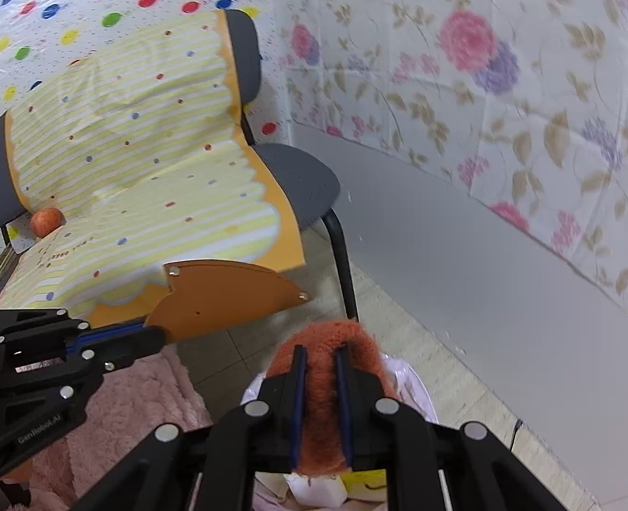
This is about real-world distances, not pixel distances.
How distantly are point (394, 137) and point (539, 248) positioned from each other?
1.187 feet

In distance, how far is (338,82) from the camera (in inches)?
24.30

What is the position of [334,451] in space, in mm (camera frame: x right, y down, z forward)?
(8, 74, 90)

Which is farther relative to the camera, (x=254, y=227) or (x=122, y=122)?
(x=122, y=122)

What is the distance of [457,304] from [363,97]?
509 millimetres

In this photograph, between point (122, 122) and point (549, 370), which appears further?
point (122, 122)

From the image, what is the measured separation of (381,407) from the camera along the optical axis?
7.5cm

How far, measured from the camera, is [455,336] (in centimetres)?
62.1

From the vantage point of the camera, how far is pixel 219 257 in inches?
12.01

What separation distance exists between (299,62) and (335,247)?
24.86 inches

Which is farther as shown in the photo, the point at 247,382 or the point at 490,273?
the point at 247,382

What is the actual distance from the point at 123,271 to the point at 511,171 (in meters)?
0.555

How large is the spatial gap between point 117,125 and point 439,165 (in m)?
0.653

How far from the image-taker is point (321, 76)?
0.658 m

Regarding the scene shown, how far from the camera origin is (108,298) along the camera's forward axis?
27.2cm

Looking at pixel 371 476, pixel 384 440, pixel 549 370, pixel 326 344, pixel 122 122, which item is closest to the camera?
pixel 384 440

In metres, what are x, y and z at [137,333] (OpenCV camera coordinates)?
(-0.100, 0.041, 0.136)

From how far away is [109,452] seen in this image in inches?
6.07

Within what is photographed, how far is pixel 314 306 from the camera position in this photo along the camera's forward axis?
0.821 metres

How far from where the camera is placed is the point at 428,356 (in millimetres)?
667

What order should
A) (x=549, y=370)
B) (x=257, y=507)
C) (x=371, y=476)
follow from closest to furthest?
1. (x=257, y=507)
2. (x=371, y=476)
3. (x=549, y=370)

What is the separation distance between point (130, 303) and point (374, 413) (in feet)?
1.006

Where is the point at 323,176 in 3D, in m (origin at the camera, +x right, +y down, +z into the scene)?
(0.013, -0.110, 0.393)
